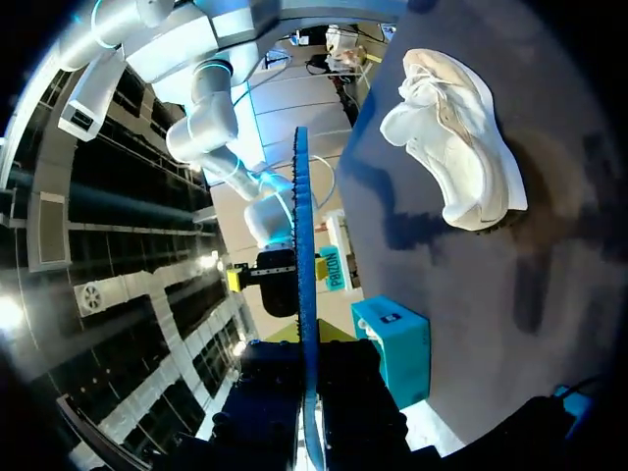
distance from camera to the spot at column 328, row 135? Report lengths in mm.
2189 millimetres.
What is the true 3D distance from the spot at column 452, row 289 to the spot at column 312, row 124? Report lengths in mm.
2409 millimetres.
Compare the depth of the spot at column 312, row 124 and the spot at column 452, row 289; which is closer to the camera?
The spot at column 452, row 289.
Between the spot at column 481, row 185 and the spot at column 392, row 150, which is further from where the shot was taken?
The spot at column 392, row 150.
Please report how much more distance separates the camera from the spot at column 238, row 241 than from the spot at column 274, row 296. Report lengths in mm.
2007 millimetres.
